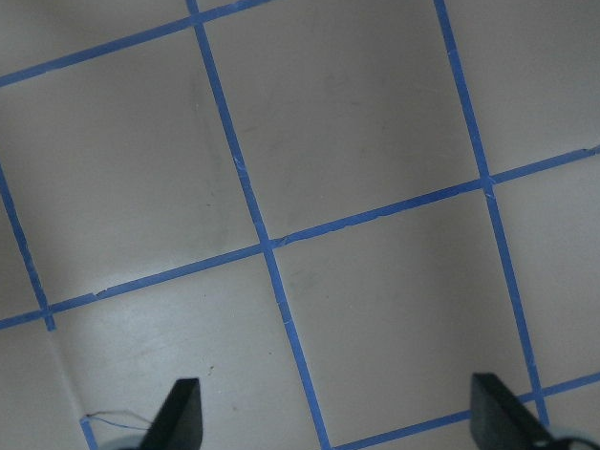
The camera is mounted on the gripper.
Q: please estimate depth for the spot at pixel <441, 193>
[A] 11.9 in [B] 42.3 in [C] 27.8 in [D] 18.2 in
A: D
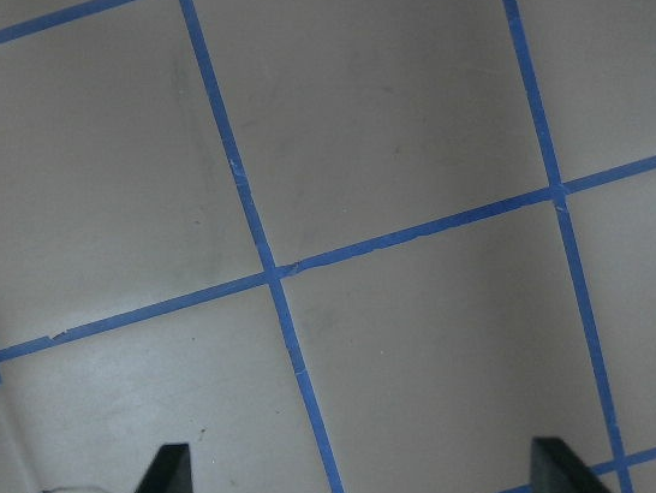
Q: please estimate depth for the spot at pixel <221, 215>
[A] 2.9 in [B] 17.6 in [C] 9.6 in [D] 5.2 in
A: B
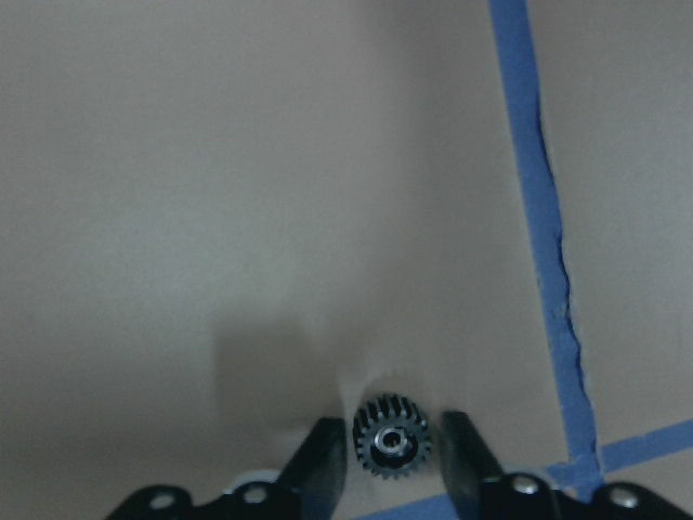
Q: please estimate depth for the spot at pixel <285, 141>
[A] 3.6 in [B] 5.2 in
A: B
